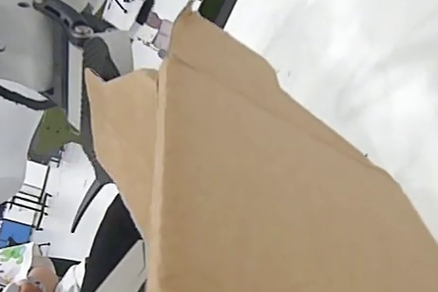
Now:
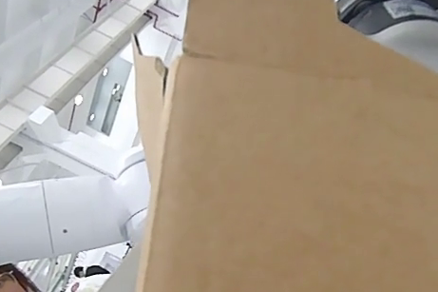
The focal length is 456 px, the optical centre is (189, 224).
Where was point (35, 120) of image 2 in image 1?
out of view
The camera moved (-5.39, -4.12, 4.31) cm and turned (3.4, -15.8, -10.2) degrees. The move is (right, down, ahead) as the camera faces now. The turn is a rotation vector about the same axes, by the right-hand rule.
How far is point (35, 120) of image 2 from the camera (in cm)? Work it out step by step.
Same point in image 1: out of view, so can't triangulate
Estimated depth ≈ 518.8 cm
